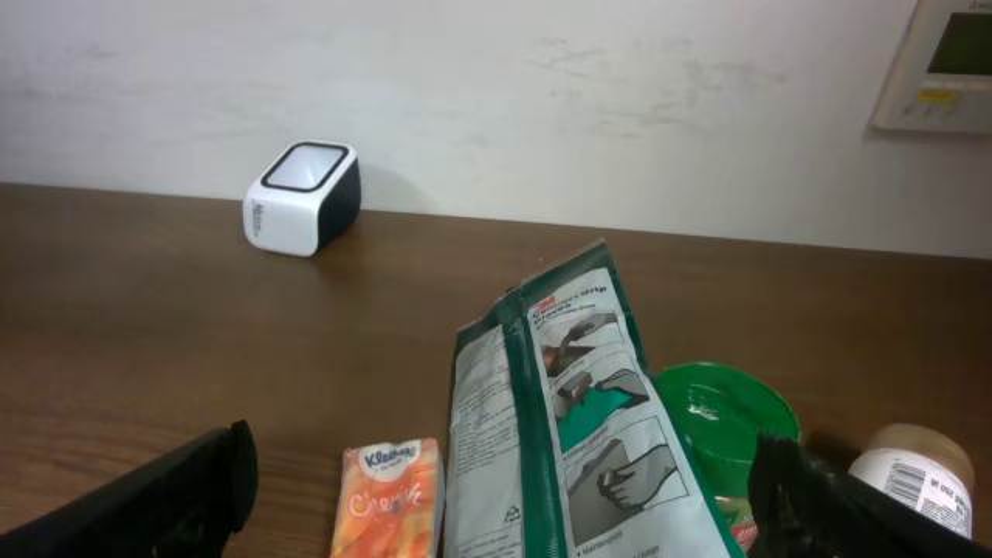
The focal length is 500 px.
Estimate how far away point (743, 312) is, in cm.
46.8
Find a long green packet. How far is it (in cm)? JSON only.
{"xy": [574, 478], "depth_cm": 22.5}
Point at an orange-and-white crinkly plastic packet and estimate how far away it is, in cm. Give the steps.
Location: (391, 502)
Opposite edges: (340, 498), (442, 498)
Size in the image = 442 − 340 = 102 px
Real size ≈ 5.4 cm
Distance = focal length × real size / size in the image = 500 × 5.4 / 102 = 26.5 cm
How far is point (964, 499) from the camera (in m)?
0.247
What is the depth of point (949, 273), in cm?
55.2
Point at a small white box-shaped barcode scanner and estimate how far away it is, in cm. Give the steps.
Location: (304, 196)
Opposite edges: (245, 198), (360, 198)
Size in the image = 360 − 245 = 115 px
Real size ≈ 12.2 cm
Distance = focal length × real size / size in the image = 500 × 12.2 / 115 = 53.0 cm
